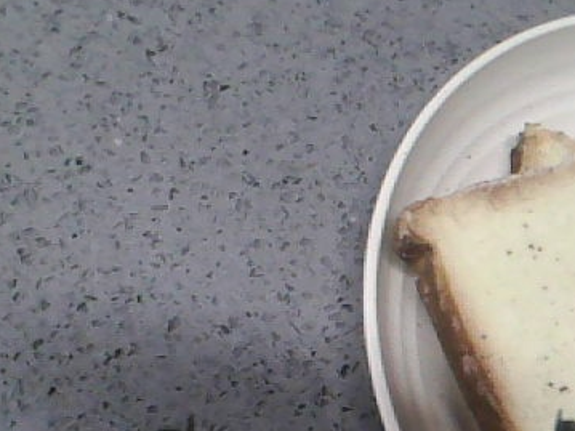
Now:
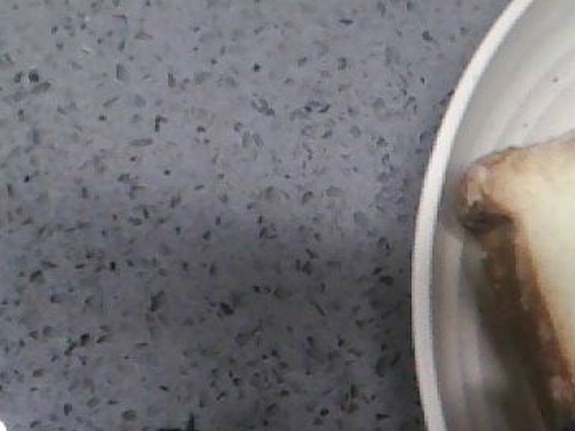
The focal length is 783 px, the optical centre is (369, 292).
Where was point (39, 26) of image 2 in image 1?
[81, 126]
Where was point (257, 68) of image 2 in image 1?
[245, 152]
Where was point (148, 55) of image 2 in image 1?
[164, 144]
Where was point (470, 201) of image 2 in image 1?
[401, 235]
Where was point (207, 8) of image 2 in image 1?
[207, 110]
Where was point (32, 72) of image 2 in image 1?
[79, 158]
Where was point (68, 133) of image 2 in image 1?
[105, 201]
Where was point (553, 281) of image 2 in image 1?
[461, 289]
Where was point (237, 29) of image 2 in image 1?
[231, 124]
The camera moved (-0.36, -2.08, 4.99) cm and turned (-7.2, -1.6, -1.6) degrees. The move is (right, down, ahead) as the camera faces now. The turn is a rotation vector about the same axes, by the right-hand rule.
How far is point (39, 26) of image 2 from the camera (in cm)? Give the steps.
Match in image 1: (81, 126)
Lens distortion: small
Corrected for the turn = (81, 126) rotated by (7.2, 1.6, 1.6) degrees = (102, 14)
Disparity in x = 102 − 39 = 63 px
Pixels from centre = 102 − 369 = -267 px
Depth = (focal length × move right − pixels from centre × move ahead) ÷ disparity = (783 × (-0.36) − (-267) × 4.99) ÷ 63 = (-281.88 − (-1332.33)) ÷ 63 = 1050.45 ÷ 63 = 16.7 cm
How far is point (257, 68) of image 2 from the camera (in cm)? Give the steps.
Match in image 1: (245, 152)
Lens distortion: small
Corrected for the turn = (245, 152) rotated by (7.2, 1.6, 1.6) degrees = (269, 45)
Disparity in y = 45 − 68 = -23 px
Pixels from centre = 45 − 292 = -247 px
Depth = (focal length × move down − pixels from centre × move ahead) ÷ disparity = (783 × (-2.08) − (-247) × 4.99) ÷ (-23) = (-1628.64 − (-1232.53)) ÷ (-23) = -396.11 ÷ (-23) = 17.2 cm
